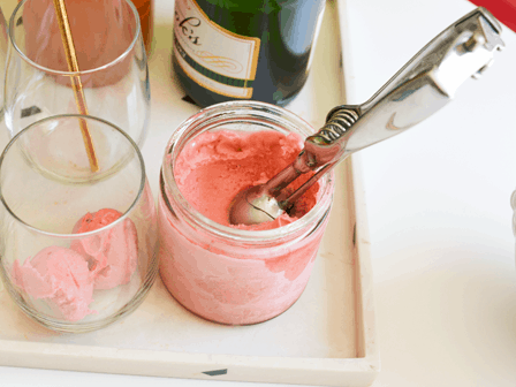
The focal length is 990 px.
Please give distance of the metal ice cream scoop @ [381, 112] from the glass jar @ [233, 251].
5 inches

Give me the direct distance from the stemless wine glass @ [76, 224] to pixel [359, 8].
13 inches

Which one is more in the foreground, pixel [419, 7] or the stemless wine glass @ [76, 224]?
the stemless wine glass @ [76, 224]

